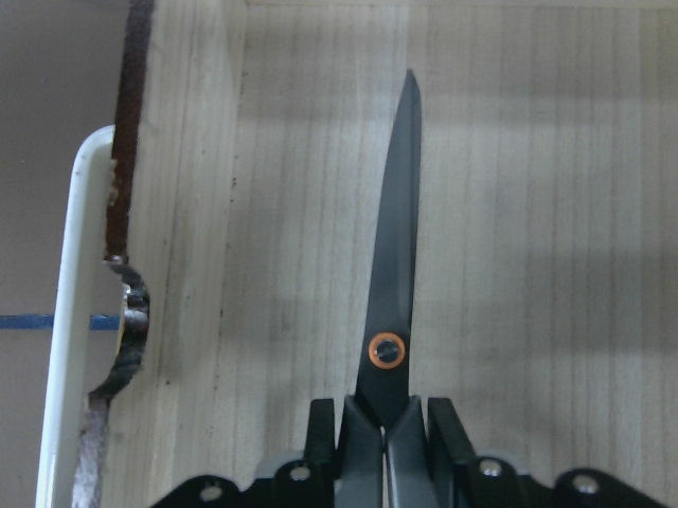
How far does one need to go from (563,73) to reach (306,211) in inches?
5.10

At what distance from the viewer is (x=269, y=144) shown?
22.5 cm

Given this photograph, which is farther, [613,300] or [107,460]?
[613,300]

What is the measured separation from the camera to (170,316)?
180 mm

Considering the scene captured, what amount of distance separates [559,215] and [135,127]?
0.564ft

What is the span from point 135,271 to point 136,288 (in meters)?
0.01

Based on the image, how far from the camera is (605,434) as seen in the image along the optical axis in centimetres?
20.3

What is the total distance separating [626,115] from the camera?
215mm

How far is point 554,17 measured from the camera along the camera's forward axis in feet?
0.72

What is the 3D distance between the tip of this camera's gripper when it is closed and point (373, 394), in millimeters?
20

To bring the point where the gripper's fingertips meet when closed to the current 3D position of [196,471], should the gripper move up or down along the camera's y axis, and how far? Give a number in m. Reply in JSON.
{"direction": "down", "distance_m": 0.032}

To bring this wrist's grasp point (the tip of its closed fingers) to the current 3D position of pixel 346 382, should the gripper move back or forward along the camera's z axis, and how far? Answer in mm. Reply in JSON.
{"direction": "forward", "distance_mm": 52}

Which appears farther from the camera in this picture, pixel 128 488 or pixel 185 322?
pixel 185 322

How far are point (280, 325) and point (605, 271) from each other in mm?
142

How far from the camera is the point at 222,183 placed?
0.21 metres

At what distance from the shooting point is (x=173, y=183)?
0.585 ft

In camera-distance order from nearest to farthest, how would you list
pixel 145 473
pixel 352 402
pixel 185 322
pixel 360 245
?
1. pixel 352 402
2. pixel 145 473
3. pixel 185 322
4. pixel 360 245

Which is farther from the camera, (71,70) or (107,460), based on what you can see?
(71,70)

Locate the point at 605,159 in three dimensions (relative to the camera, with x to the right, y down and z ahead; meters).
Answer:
(0.115, -0.042, 0.214)

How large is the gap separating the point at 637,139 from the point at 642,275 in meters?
0.06

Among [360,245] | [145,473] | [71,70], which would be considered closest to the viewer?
[145,473]

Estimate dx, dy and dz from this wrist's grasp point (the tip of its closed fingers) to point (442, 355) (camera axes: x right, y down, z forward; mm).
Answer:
(31, -15, 50)

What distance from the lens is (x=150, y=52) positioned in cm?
16.1

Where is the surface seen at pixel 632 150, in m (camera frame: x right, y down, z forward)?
(0.127, -0.046, 0.214)

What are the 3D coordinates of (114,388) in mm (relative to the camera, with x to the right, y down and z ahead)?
(-72, 42, 156)

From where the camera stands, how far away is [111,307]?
1.044 feet

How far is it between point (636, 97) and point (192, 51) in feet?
0.62
